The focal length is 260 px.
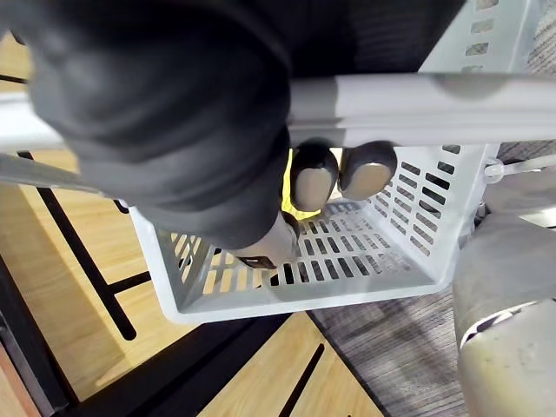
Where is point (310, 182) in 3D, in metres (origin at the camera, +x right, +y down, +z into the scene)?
(0.014, -0.013, 0.092)

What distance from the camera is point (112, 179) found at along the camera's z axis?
59 mm

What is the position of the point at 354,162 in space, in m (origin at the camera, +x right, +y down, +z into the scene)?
(0.029, -0.020, 0.092)

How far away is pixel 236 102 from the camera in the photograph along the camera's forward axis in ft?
0.166

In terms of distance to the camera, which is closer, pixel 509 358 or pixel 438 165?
pixel 509 358

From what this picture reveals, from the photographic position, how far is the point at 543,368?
127 mm

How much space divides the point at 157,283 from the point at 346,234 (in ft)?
0.770

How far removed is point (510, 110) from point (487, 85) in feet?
0.046

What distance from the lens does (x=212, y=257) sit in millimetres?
303

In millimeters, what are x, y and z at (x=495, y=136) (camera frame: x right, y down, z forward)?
(78, -28, 90)

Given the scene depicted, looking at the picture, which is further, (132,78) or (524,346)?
(524,346)

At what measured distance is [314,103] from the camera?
2.81 inches

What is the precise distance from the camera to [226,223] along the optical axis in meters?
0.076

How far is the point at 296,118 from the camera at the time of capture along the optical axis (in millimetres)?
74

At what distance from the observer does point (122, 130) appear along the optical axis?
0.047 metres

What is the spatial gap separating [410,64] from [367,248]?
0.915 ft

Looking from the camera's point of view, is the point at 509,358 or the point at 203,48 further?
the point at 509,358

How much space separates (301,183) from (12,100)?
10.0 centimetres

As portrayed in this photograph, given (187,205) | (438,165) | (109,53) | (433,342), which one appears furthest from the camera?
(433,342)

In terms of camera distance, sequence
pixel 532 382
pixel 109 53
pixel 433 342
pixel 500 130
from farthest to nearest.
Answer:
pixel 433 342 → pixel 532 382 → pixel 500 130 → pixel 109 53

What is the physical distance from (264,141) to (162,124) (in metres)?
0.023

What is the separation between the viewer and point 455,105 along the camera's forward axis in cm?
7.4

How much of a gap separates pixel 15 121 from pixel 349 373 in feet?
3.012
